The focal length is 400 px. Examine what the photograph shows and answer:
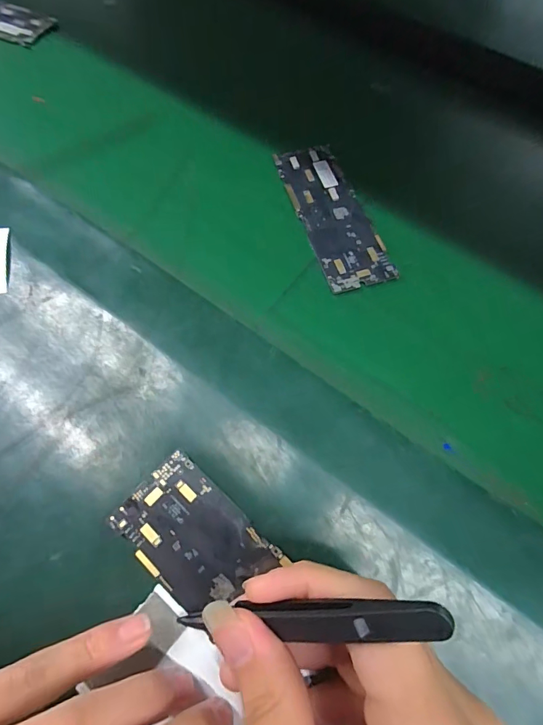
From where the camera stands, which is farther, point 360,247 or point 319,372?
point 360,247

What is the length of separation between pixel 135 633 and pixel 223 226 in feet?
0.745

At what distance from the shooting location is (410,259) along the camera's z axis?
25.8cm

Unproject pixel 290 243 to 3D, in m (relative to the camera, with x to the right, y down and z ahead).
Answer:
(0.012, -0.078, 0.261)

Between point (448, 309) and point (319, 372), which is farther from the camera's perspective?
point (448, 309)

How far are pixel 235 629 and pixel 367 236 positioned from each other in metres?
0.227

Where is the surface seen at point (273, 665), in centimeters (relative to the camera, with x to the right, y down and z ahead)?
(0.0, 9.7, 12.9)

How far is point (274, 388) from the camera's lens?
213 mm

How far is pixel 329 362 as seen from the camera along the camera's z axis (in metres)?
0.225

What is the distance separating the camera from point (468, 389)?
0.226 m

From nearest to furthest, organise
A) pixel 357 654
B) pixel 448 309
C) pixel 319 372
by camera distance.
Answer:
pixel 357 654 < pixel 319 372 < pixel 448 309

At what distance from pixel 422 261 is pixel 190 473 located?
19.1 centimetres

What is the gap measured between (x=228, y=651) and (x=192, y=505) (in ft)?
0.216

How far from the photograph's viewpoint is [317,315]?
0.784ft

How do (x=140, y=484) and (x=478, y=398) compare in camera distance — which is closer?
(x=140, y=484)

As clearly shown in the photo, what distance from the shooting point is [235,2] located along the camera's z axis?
0.512 m

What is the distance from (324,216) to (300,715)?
0.252 meters

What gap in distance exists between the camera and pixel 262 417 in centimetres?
20.6

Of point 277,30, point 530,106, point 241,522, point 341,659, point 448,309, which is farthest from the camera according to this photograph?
point 277,30

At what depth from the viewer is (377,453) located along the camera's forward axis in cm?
20.0

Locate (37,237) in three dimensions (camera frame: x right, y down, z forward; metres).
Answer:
(-0.146, -0.078, 0.251)

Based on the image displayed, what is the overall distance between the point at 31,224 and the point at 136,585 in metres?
0.221

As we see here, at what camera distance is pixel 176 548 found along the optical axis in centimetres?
18.1
